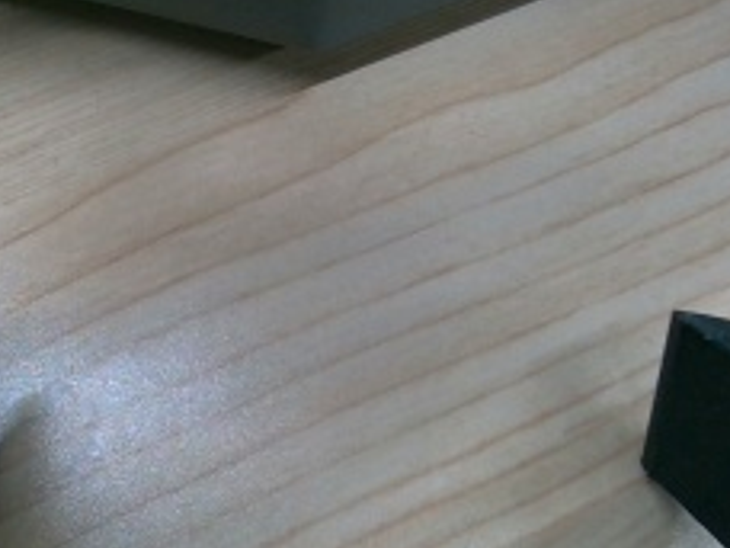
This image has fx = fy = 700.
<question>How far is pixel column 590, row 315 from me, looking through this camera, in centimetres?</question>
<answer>13.3 cm</answer>
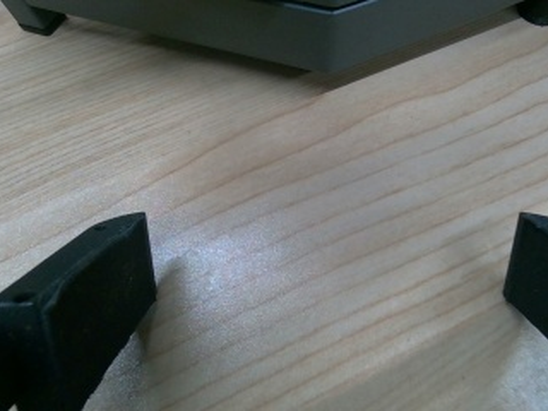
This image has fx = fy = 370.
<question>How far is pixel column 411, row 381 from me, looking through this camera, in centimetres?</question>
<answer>10.0 cm</answer>
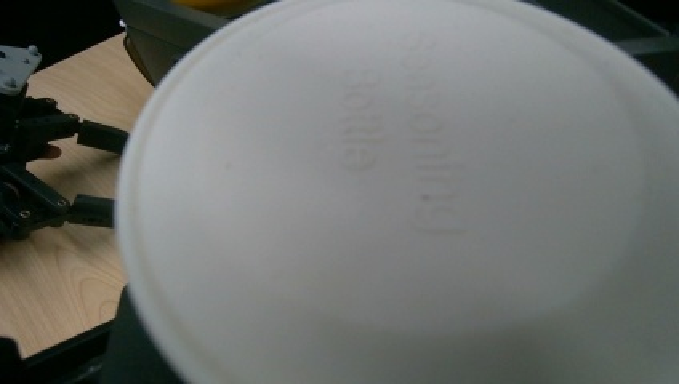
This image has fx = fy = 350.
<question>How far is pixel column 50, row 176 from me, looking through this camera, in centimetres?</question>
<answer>31.1 cm</answer>
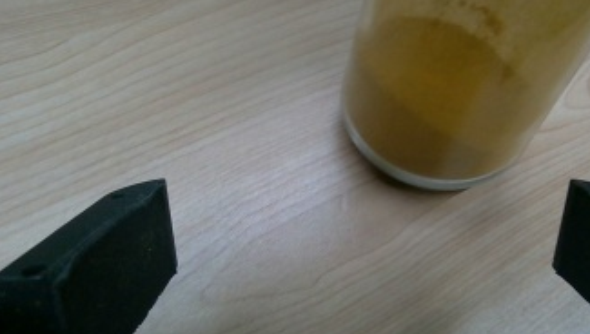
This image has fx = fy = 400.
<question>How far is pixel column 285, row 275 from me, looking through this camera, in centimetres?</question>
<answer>14.2 cm</answer>
